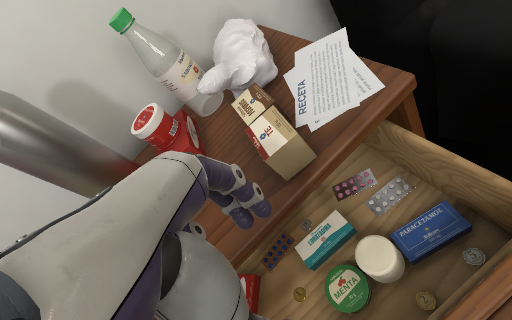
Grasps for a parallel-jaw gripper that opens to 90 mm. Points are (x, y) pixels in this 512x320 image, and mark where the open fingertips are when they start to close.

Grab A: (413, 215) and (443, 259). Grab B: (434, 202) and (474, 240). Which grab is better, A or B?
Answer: A

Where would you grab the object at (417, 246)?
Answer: [[413, 215], [448, 255]]

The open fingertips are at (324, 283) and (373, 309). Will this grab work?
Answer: Yes

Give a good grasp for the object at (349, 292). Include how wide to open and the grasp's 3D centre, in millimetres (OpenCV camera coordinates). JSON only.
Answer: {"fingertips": [[323, 279], [377, 307]], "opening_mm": 85, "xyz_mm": [138, 198, 421]}

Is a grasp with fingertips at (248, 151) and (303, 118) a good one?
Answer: Yes

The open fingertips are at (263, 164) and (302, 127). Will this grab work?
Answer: Yes

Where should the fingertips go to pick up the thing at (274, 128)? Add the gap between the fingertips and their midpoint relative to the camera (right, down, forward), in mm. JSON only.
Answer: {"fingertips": [[260, 161], [302, 125]], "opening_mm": 72, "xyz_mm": [33, -21, 366]}

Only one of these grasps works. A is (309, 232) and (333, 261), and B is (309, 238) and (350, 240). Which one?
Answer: A

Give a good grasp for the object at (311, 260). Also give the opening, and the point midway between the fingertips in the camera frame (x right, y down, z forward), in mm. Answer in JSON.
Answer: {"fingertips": [[315, 223], [341, 259]], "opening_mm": 76, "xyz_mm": [122, 136, 477]}

